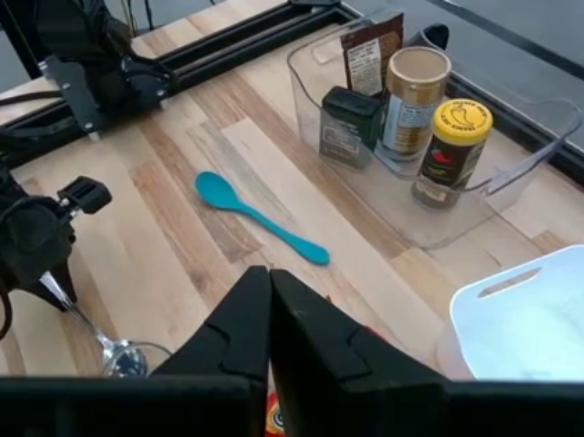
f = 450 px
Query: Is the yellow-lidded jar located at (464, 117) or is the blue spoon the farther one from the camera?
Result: blue spoon
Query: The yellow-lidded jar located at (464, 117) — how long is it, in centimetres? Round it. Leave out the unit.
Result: 12
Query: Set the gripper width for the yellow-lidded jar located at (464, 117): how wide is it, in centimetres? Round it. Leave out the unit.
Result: 5
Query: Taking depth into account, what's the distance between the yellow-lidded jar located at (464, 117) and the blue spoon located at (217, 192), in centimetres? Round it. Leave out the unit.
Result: 26
